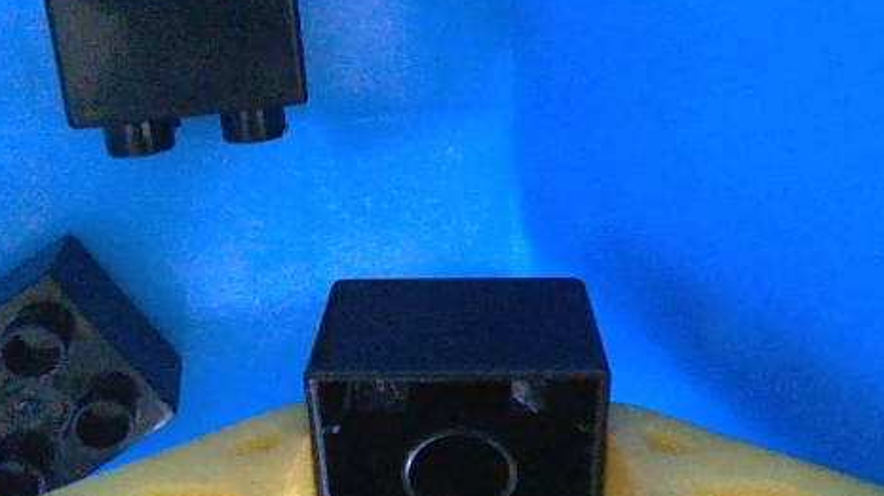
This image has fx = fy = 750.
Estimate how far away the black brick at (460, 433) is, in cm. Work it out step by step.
True size ≈ 3.1 cm
Edge pixels: (314, 433), (603, 433)
Size in the image = 603 - 314 = 289 px
Depth = focal length * true size / size in the image = 750 * 3.1 / 289 = 8.0 cm
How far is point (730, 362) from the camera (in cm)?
8.9
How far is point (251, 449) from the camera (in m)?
0.08
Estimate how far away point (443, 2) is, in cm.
13.8
